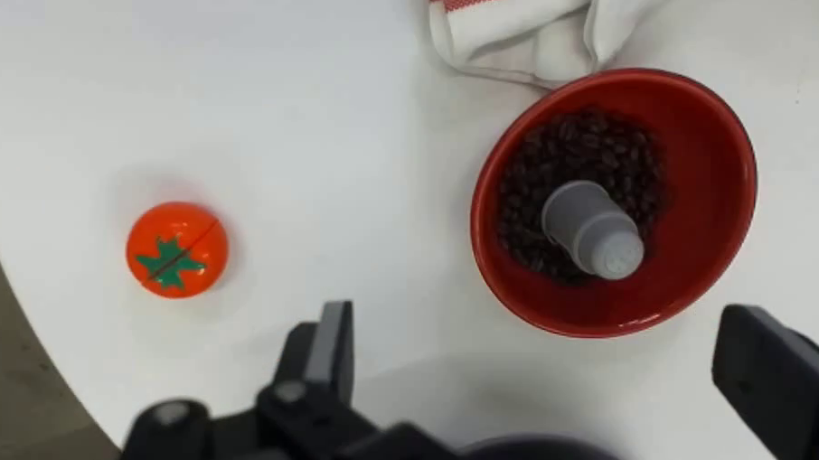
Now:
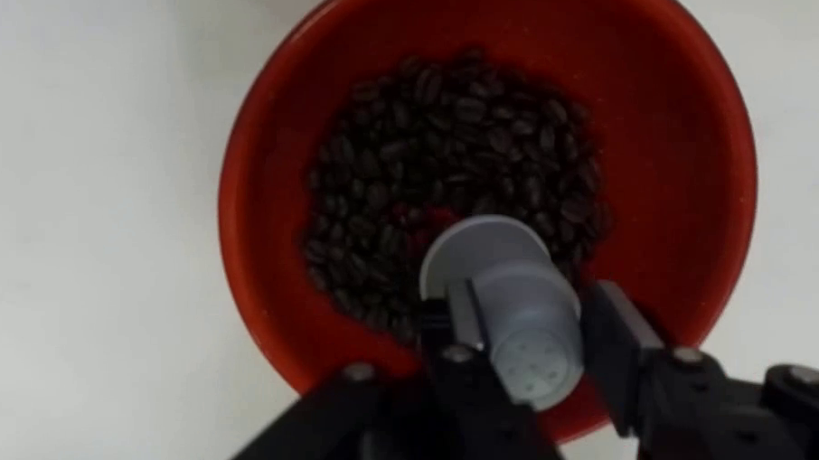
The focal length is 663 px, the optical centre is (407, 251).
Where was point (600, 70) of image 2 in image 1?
[667, 117]
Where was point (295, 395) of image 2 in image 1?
[477, 312]
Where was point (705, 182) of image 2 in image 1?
[728, 178]
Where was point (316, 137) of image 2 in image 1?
[504, 164]
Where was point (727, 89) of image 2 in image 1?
[740, 134]
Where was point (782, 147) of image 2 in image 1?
[773, 145]
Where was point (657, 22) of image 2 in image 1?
[703, 103]
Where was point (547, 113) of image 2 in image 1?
[634, 139]
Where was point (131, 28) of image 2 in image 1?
[393, 108]
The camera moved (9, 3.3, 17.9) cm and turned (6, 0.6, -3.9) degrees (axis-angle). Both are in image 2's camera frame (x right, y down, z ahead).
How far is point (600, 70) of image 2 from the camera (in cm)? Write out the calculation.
Match in image 1: (667, 117)
Lens distortion: small
Without the rotation = (667, 117) rotated by (-6, -0.6, 3.9) degrees = (661, 206)
Shift in y = 206 - 70 = 136 px
Pixels from centre = 206 - 251 = -45 px
Depth = (focal length * move down - pixels from centre * move ahead) / shift = (663 * 3.3 - (-45) * 17.9) / 136 = (2187.9 - (-805.5)) / 136 = 2993.4 / 136 = 22.0 cm
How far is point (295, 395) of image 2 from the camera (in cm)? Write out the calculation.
Match in image 1: (477, 312)
Lens distortion: small
Without the rotation = (477, 312) rotated by (-6, -0.6, 3.9) degrees = (464, 387)
Shift in x = 464 - 295 = 169 px
Pixels from centre = 464 - 407 = 57 px
Depth = (focal length * move right - pixels from centre * move ahead) / shift = (663 * 9 - 57 * 17.9) / 169 = (5967 - 1020.3) / 169 = 4946.7 / 169 = 29.3 cm
